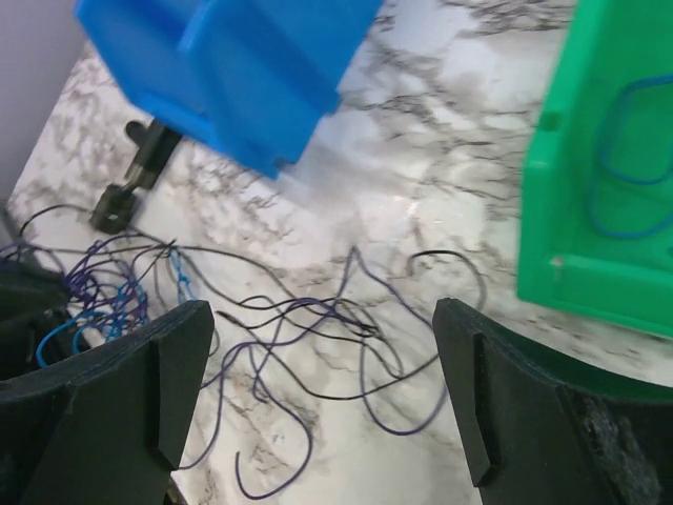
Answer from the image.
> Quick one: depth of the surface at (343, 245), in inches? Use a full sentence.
Looking through the camera, the surface at (343, 245) is about 10.3 inches away.
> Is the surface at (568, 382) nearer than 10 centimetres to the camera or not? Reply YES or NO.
YES.
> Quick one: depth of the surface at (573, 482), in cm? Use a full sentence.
The surface at (573, 482) appears at a camera distance of 6.6 centimetres.
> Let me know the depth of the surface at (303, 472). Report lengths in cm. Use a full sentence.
The distance between the lens and the surface at (303, 472) is 24.4 centimetres.
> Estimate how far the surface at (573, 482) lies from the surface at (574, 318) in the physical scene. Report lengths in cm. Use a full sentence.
Between the surface at (574, 318) and the surface at (573, 482), the distance is 14.2 centimetres.
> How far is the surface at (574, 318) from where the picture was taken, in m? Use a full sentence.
From the viewpoint of this photo, the surface at (574, 318) is 0.189 metres away.
